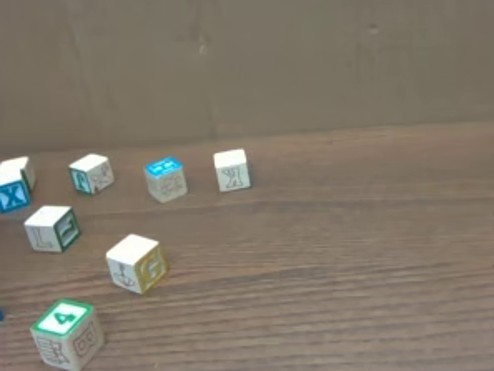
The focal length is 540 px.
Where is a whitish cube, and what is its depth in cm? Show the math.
Location: (137, 263)
Opposite edges: (116, 283), (158, 242)
Size in the image = √((158 - 116)² + (283 - 242)²) = 59 px
Real size ≈ 4.5 cm
Depth = focal length × real size / size in the image = 540 × 4.5 / 59 = 41.2 cm
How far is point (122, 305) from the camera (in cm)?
39.6
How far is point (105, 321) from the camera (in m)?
0.383
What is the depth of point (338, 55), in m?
0.597
